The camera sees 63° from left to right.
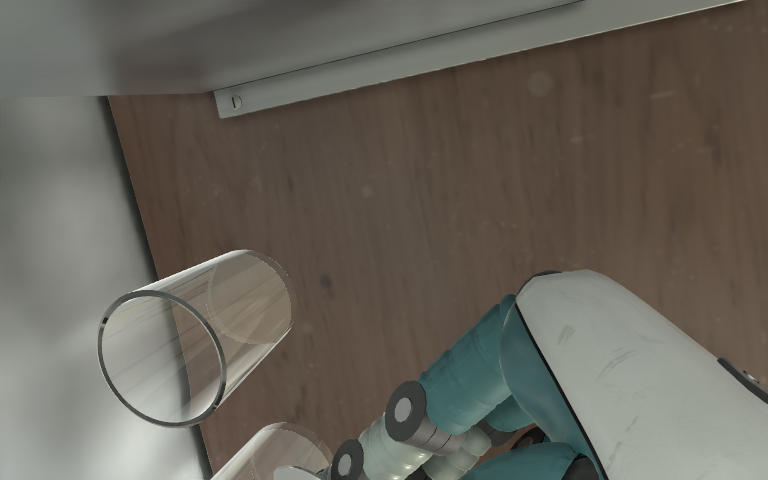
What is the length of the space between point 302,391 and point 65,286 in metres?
0.14

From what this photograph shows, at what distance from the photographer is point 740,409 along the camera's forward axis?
0.280 ft

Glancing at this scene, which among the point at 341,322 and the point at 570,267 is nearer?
the point at 570,267

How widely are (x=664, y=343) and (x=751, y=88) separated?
0.22 meters

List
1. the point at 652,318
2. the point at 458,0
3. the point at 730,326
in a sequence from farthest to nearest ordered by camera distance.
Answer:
1. the point at 730,326
2. the point at 458,0
3. the point at 652,318

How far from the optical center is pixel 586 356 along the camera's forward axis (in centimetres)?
10.6

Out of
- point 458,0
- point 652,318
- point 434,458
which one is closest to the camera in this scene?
point 652,318

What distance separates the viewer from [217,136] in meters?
0.35

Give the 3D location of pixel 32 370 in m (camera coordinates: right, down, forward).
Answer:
(-0.170, 0.063, 0.303)

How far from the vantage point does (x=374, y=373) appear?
0.36m

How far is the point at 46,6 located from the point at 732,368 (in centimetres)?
14.1

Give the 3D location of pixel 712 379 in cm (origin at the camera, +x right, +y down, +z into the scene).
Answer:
(5.0, 2.1, 9.4)

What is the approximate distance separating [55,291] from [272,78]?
6.20 inches

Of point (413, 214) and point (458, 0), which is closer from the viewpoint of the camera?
point (458, 0)

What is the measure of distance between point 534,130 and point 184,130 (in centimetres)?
19.4

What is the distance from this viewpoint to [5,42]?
0.474 ft

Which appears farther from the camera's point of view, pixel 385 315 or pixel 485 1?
pixel 385 315

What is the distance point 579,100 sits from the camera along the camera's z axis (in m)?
0.30

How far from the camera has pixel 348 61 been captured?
31.8 centimetres

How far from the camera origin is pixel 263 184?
351 millimetres

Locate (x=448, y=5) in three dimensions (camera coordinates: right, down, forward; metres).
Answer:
(0.023, -0.083, 0.222)

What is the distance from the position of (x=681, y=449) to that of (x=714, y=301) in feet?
0.83

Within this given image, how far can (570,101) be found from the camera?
297 mm
